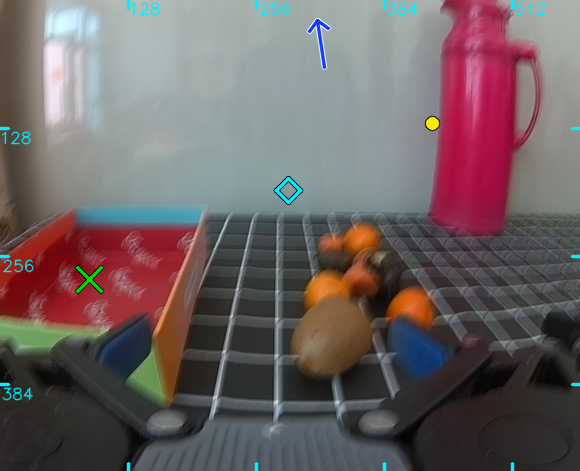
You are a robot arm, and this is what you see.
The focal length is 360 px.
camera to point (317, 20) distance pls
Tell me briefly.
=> The camera depth at point (317, 20) is 51.1 cm.
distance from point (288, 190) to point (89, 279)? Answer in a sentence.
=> Taking depth into account, point (288, 190) and point (89, 279) are 35.7 cm apart.
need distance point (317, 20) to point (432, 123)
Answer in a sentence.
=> Measured point to point, point (317, 20) and point (432, 123) are 26.1 cm apart.
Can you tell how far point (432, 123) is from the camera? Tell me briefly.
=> Point (432, 123) is at a depth of 57.3 cm.
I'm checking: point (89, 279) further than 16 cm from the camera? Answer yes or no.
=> Yes
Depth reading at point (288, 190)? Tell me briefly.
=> Point (288, 190) lies at roughly 60.2 cm from the camera.
